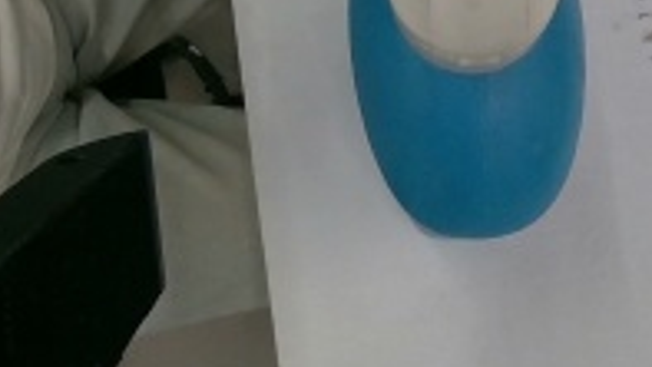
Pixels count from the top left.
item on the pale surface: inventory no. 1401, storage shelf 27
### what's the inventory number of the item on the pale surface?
no. 1401

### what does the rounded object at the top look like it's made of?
It looks like smooth, hard plastic.

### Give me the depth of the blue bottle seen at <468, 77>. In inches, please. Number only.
5.4

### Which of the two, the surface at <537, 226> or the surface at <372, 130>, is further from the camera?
surface at <537, 226>

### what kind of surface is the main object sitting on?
a plain white or light grey surface

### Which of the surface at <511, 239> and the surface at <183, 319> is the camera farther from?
surface at <183, 319>

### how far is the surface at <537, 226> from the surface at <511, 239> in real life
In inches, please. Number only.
0.5

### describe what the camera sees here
A rounded blue object with an off-white part at its top edge lies on a pale surface, with a dark gripper-like piece at lower left and rumpled light fabric behind it.

